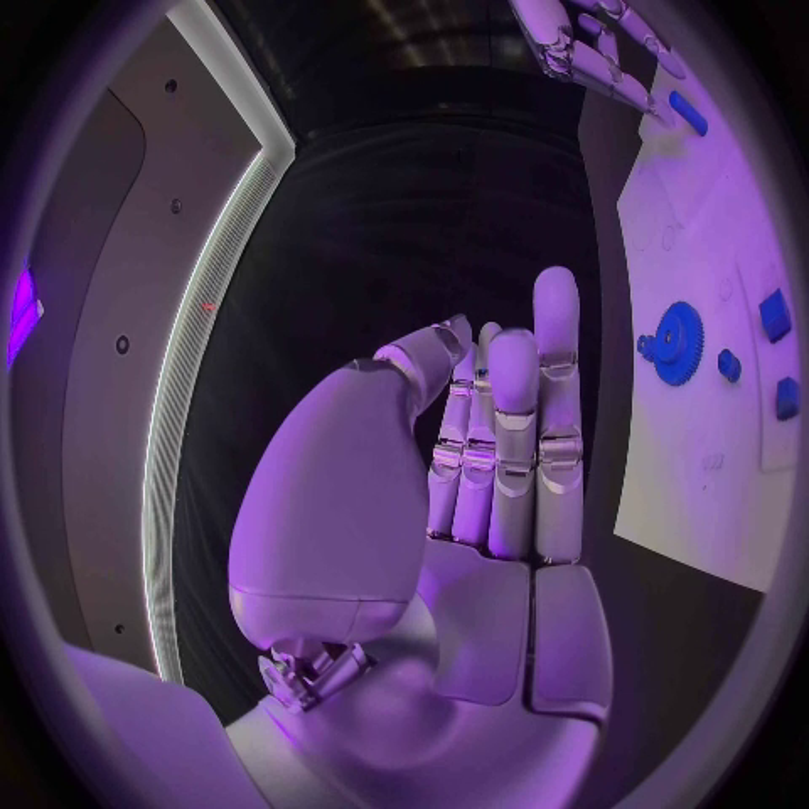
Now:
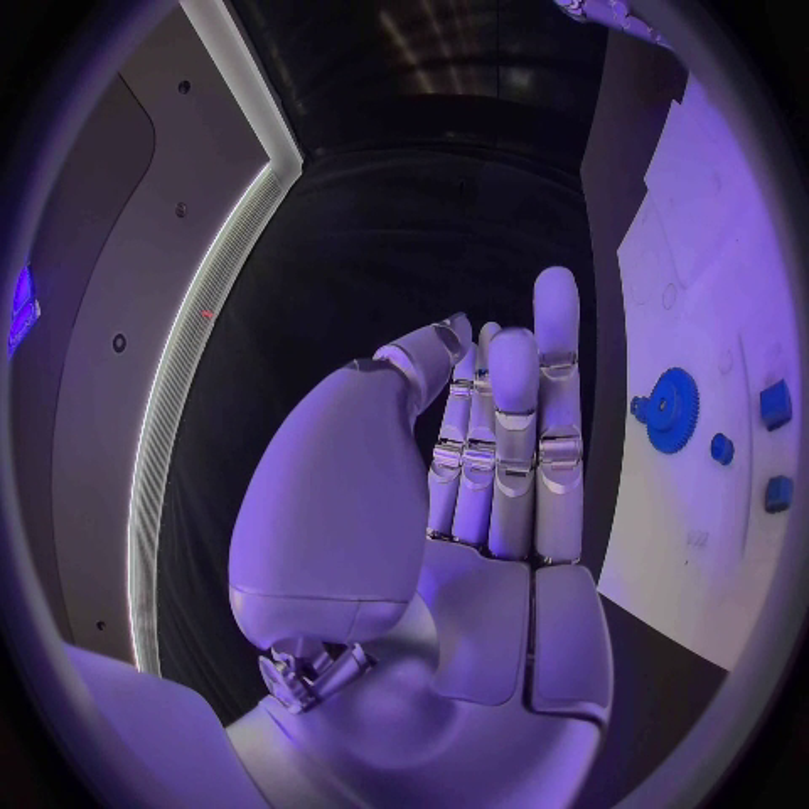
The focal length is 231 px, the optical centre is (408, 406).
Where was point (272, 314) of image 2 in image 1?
[274, 297]
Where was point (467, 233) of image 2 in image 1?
[467, 200]
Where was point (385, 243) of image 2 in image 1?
[384, 216]
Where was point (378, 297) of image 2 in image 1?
[380, 269]
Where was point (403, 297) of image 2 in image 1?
[406, 267]
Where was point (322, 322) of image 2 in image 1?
[325, 299]
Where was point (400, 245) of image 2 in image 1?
[399, 216]
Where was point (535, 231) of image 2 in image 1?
[534, 195]
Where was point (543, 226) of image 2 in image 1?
[542, 189]
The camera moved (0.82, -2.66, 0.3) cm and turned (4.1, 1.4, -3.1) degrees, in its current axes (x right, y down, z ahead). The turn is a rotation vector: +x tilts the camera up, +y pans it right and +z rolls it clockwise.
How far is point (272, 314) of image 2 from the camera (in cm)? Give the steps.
Match in image 1: (274, 297)
Lens distortion: too large to triangulate
Estimated depth ≈ 90.6 cm
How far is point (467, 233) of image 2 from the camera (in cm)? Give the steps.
Match in image 1: (467, 200)
Lens distortion: too large to triangulate
Estimated depth ≈ 68.4 cm
